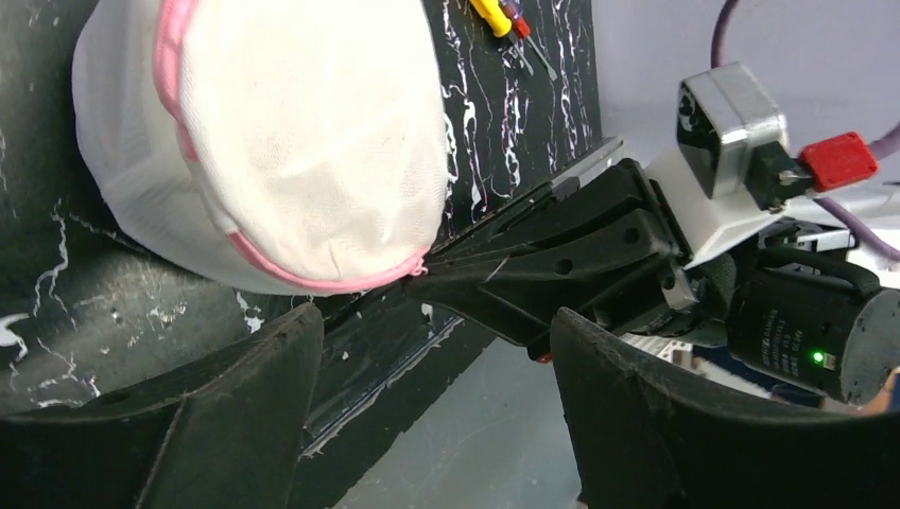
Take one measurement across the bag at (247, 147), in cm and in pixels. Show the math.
Real span ≈ 15.3 cm
Endpoints: (80, 147), (446, 147)
Apparent span = 446 - 80 = 366 px
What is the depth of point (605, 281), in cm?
21.5
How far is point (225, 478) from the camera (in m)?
0.085
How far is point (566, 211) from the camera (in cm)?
22.5
